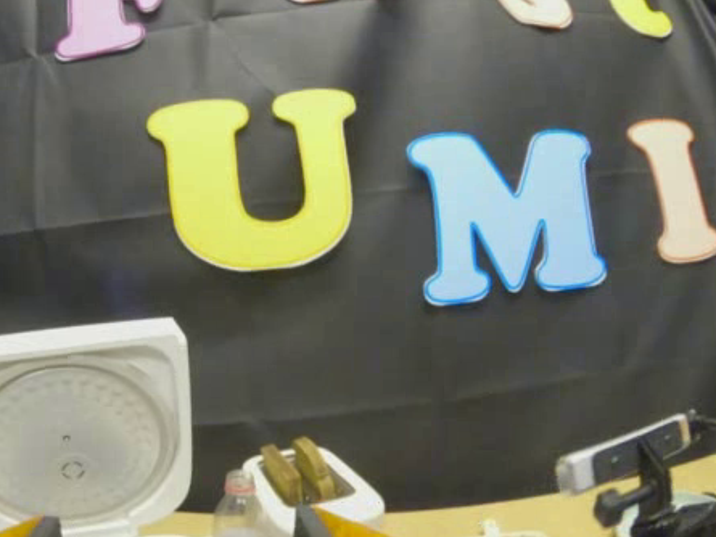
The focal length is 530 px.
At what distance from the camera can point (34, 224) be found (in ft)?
2.588

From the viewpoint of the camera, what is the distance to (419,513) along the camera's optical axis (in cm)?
78.3

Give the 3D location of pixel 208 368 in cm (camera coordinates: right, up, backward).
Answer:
(-24.9, -19.6, -83.0)

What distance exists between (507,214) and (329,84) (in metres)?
0.409

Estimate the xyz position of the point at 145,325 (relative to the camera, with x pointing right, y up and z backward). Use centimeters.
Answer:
(-20.0, -6.2, -45.4)

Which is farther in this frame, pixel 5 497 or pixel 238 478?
pixel 238 478

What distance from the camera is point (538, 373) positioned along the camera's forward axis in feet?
2.939

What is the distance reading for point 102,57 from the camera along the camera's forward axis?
0.829 m

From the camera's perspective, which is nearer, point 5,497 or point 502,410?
point 5,497

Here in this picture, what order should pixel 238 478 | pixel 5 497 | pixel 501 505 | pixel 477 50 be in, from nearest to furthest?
pixel 5 497
pixel 238 478
pixel 501 505
pixel 477 50

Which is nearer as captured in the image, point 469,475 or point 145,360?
point 145,360

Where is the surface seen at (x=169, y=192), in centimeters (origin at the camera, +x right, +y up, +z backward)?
(-32.0, 15.4, -83.6)

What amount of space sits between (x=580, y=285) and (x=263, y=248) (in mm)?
587

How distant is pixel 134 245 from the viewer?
824 mm

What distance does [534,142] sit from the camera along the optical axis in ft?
2.947

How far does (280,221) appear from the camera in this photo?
0.880 metres

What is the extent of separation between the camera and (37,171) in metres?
0.795

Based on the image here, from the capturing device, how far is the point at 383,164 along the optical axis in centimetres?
88.9

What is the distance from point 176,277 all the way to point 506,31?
85.5cm

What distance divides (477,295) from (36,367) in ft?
2.299

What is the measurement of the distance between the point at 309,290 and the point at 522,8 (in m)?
0.802

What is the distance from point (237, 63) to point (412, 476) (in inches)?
35.89

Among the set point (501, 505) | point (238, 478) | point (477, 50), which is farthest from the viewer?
point (477, 50)
